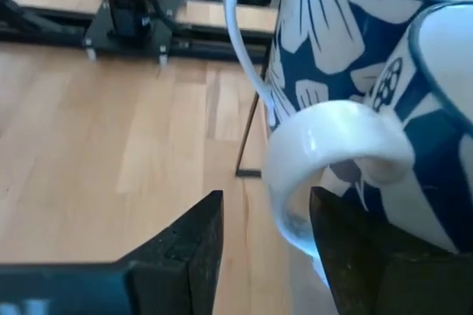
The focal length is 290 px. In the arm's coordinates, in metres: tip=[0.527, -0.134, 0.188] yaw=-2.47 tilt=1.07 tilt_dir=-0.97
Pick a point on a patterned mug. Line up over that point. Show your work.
Patterned mug: pixel (427, 136)
Going straight down, the gripper lands at: (267, 206)
Gap right in the picture ~ 0.023 m
Gap up in the picture ~ -0.012 m, after correcting for the viewing angle (in raw pixels, the point is above the landing spot)
Picture right, in the arm's axes = (cos(yaw), sin(yaw)) = (cos(-2.47), sin(-2.47)) = (-0.783, -0.622)
Picture up, in the arm's axes = (-sin(yaw), cos(yaw)) = (0.622, -0.783)
Move = gap right * picture right + gap up * picture up = 0.023 * (-0.783, -0.622) + (-0.012) * (0.622, -0.783) = (-0.025, -0.005) m
Target = tip + move = (0.527, -0.134) + (-0.025, -0.005) = (0.502, -0.139) m
Distance to move = sqrt((-0.025)**2 + (-0.005)**2) = 0.025 m
Lined up before moving (within 0.02 m)? 0.025 >= 0.02, so no
